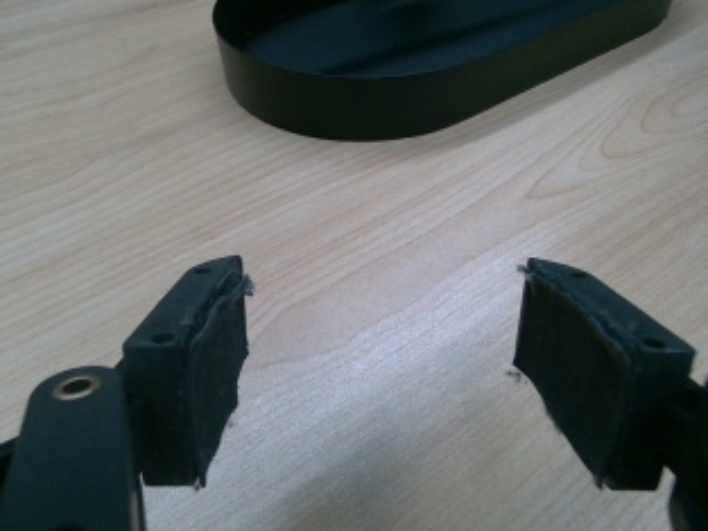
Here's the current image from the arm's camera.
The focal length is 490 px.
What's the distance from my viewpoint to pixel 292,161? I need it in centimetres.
Depth: 21.3 centimetres.
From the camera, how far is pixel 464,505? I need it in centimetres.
About 12.2 centimetres from the camera.
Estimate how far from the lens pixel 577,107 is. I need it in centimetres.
That's 23.8 centimetres.
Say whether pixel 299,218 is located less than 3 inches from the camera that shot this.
no
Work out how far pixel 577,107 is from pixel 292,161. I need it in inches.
~5.5 inches
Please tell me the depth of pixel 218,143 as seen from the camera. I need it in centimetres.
22.1 centimetres from the camera.
